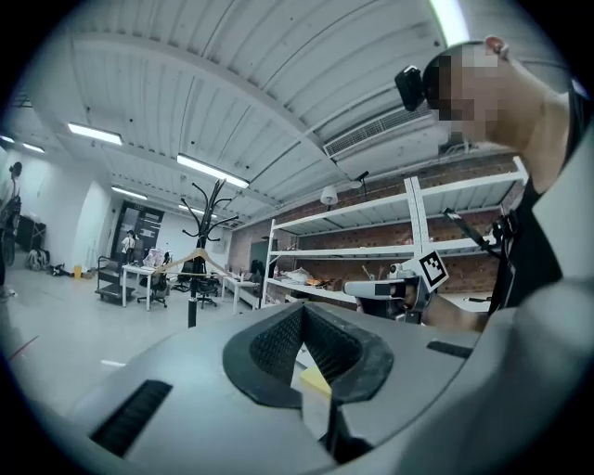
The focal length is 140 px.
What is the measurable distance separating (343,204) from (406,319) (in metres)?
2.17

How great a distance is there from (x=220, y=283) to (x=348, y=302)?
4.35 meters

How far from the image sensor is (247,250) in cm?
435.4

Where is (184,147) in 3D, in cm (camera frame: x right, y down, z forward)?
(-195.7, -151.3, 172.6)

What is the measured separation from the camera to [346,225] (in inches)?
76.57

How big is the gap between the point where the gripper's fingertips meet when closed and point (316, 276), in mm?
2227

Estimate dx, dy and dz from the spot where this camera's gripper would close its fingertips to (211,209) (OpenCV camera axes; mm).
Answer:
(-569, -225, 681)

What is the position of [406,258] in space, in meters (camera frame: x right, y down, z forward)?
(1.212, 0.254, 1.370)

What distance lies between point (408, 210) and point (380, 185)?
75.6cm

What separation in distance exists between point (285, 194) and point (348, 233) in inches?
74.94

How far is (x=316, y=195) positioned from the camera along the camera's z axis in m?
2.61

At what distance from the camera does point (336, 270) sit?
2.00 metres

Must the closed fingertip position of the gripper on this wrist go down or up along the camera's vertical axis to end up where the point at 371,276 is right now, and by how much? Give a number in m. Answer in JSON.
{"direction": "down", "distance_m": 0.425}

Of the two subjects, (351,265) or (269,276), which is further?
(269,276)

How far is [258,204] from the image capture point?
12.855ft

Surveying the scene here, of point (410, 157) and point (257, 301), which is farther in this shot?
point (257, 301)

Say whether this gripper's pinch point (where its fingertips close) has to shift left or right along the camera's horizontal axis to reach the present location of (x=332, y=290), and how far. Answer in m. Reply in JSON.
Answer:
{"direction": "right", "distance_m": 0.325}

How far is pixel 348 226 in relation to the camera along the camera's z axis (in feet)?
6.43

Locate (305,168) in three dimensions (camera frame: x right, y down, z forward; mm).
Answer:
(102, -1185, 2298)

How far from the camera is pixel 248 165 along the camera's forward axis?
2288 mm

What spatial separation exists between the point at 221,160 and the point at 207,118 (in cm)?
86.8

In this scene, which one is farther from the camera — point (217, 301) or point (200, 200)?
point (200, 200)

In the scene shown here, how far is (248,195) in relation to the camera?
3084 mm

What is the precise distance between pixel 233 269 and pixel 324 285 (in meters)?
4.32

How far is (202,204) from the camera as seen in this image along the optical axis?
4007mm

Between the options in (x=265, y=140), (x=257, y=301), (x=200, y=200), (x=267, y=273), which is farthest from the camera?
(x=200, y=200)

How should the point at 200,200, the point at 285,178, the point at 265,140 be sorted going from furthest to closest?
1. the point at 200,200
2. the point at 285,178
3. the point at 265,140
